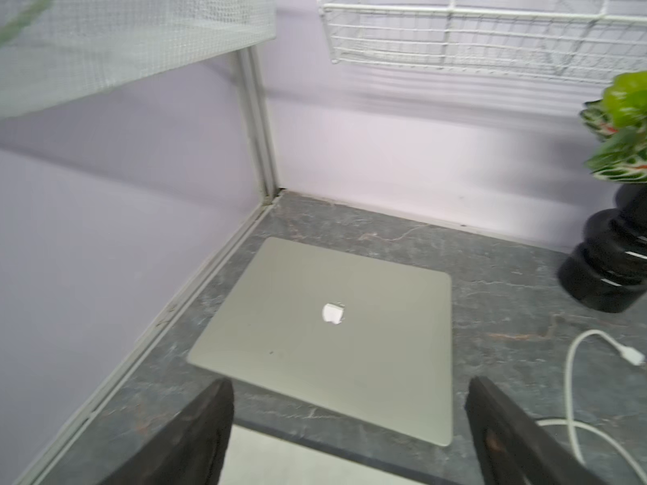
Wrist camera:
Quick check: width of the silver laptop at pixel x=329, y=327 in inches? Answer in a sentence.
That'd be about 8.2 inches.

How long is the silver laptop at pixel x=329, y=327 physically in inches? Tell me briefly.
11.9 inches or so.

What's the distance from my viewpoint to the silver laptop at pixel x=329, y=327 in inches? Answer in a sentence.
I'd estimate 13.9 inches.

